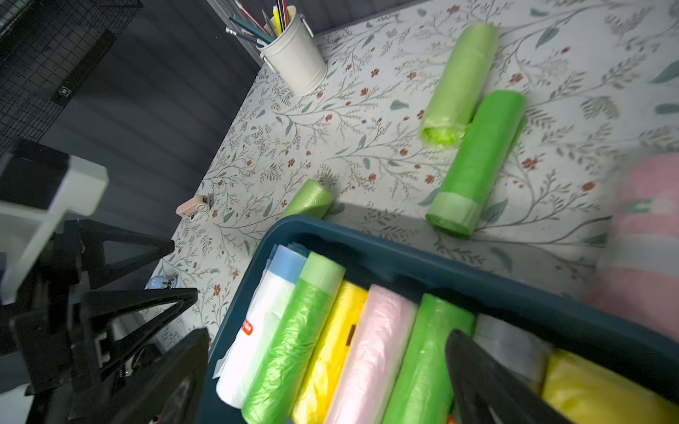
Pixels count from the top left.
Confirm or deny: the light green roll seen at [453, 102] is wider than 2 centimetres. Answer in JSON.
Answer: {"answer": true}
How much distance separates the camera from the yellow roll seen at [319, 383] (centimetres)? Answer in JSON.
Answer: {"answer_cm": 22.3}
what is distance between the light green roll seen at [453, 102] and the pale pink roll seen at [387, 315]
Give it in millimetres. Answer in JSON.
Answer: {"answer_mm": 224}
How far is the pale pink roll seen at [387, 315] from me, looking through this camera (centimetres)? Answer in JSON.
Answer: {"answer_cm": 21.1}
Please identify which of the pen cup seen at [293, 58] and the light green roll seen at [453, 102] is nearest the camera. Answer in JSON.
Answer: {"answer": "light green roll"}
